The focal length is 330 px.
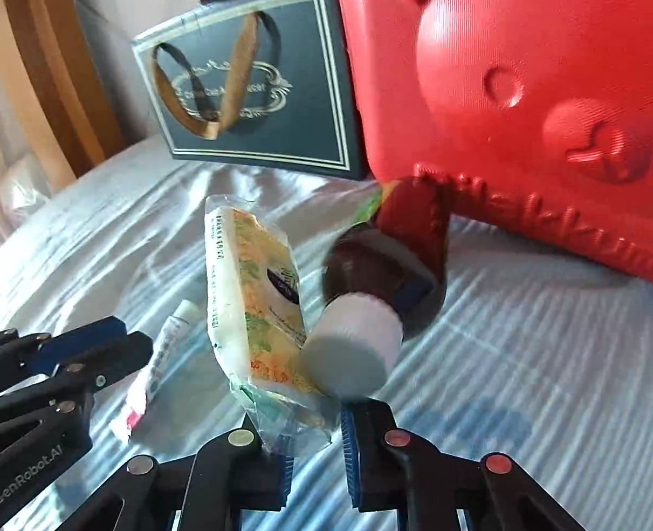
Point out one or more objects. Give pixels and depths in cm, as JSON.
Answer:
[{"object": "white cap", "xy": [352, 344], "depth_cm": 9.2}, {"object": "yellow-green plastic packet", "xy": [252, 306], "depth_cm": 9.8}]

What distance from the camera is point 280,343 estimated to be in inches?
3.78

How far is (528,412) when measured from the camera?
0.140 metres

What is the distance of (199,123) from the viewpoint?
34.1 centimetres

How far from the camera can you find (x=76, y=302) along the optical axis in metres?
0.244

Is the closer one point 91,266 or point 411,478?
point 411,478

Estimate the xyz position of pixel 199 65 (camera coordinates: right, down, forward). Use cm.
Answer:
(-12.9, -21.0, 28.1)

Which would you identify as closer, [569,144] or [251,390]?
[251,390]

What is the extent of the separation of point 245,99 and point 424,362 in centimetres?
27.9

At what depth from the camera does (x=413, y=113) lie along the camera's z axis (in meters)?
0.180

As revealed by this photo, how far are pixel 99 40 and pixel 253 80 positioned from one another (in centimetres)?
49.7

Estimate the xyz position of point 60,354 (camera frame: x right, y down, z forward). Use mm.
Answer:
(-115, 36, 106)

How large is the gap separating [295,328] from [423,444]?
0.054 metres

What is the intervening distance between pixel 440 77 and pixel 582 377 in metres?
0.187

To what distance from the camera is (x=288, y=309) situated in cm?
11.1

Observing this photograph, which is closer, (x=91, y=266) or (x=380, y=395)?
(x=380, y=395)

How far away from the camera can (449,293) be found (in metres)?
0.199

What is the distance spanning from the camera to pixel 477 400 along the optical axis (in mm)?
151
